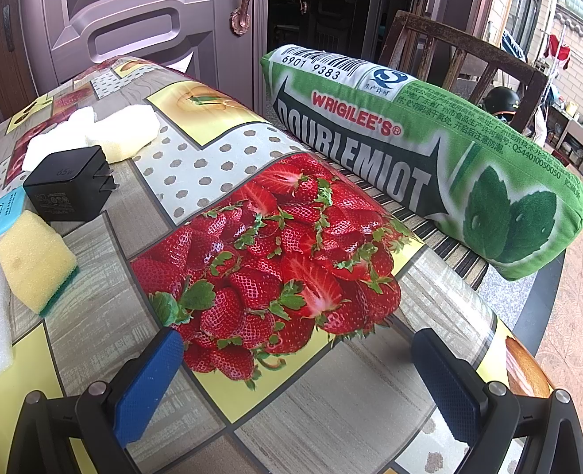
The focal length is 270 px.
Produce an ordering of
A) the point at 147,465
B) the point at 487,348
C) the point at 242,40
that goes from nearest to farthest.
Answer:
the point at 147,465, the point at 487,348, the point at 242,40

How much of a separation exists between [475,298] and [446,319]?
0.025 metres

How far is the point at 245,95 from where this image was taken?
4.103ft

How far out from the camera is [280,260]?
0.130 m

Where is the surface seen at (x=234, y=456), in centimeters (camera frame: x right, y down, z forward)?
(-2.2, 7.8, 7.4)

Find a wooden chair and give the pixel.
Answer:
(469, 53)

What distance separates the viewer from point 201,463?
0.230 ft

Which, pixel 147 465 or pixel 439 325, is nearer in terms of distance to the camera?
pixel 147 465

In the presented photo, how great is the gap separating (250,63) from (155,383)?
1446 millimetres

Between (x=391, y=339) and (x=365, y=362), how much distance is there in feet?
0.054

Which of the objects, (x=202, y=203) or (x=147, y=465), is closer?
(x=147, y=465)

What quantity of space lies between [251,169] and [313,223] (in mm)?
59

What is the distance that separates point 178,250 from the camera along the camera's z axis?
0.132m

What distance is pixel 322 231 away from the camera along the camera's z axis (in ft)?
0.466

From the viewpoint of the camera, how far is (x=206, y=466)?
7.0 cm

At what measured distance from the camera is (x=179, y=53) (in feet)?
2.684

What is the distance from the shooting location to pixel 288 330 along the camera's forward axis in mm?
109

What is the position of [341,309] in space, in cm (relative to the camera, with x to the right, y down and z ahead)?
(2.2, 3.2, 11.5)
